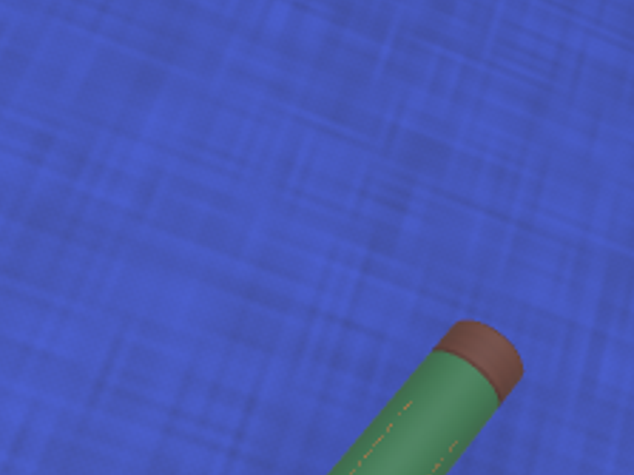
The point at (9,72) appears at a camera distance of twenty-three centimetres.
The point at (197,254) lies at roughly twenty-two centimetres from the camera.
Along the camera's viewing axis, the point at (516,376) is twenty-one centimetres out.
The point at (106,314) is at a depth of twenty-one centimetres.
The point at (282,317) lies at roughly twenty-two centimetres from the camera.
